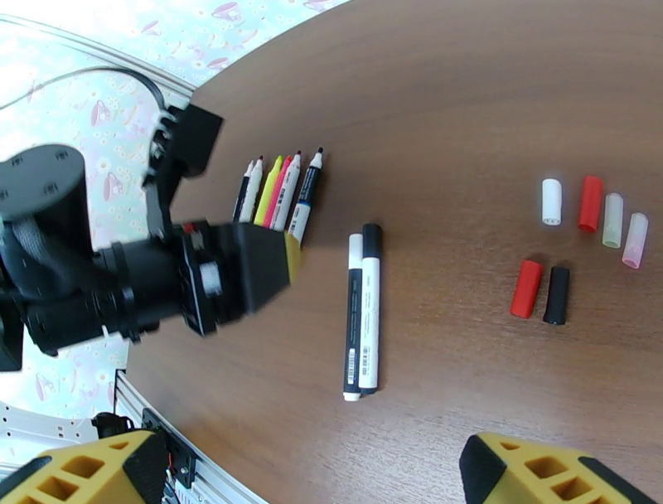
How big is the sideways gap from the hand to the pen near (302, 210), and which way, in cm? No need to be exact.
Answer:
left 2 cm
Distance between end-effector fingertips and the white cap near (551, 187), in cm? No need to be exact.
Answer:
23 cm
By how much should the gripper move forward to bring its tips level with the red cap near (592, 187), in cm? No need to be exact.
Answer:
13 cm
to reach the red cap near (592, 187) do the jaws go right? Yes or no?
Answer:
yes
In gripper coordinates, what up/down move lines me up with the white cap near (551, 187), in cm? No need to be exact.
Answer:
up 5 cm
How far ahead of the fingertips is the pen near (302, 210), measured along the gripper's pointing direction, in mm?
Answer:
291 mm
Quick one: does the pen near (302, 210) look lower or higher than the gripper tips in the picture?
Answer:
higher
